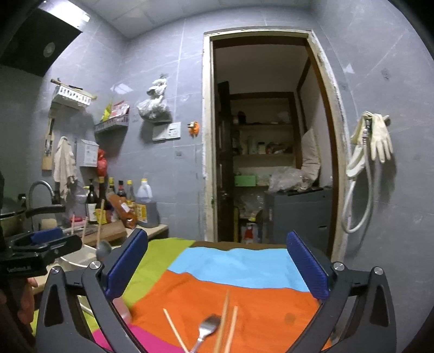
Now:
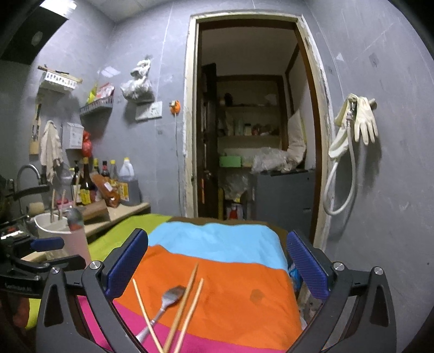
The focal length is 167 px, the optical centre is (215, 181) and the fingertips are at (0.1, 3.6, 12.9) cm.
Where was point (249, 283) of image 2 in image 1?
[282, 308]
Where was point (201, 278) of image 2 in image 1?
[235, 306]
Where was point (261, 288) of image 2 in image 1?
[293, 312]
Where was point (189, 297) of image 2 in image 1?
[226, 325]
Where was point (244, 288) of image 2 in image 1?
[277, 313]
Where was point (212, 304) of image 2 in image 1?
[249, 330]
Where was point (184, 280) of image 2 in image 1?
[218, 309]
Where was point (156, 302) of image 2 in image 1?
[193, 332]
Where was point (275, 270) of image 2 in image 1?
[304, 293]
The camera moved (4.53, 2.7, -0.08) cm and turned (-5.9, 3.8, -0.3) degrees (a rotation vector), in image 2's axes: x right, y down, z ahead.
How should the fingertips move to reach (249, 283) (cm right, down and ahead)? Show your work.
Match in image 1: (282, 308)
Lens distortion: too large to triangulate
Depth ≈ 25.7 cm
Right of the camera ≈ 6.3 cm
Down from the camera ≈ 18.6 cm
From the fingertips = (right, down, depth) − fingertips = (6.3, 18.6, 25.7) − (0.1, 3.6, 12.9) = (6.2, 15.0, 12.8) cm
If I closed now, would that point be between the fingertips? no
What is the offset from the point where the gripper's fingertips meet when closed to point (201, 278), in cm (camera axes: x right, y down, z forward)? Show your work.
Match in image 1: (235, 306)
Lens distortion: too large to triangulate
Depth ≈ 28.0 cm
Right of the camera ≈ -2.6 cm
Down from the camera ≈ 18.6 cm
From the fingertips = (right, down, depth) − fingertips = (-2.6, 18.6, 28.0) − (0.1, 3.6, 12.9) = (-2.7, 15.0, 15.1) cm
If I closed now, would that point be between the fingertips? no
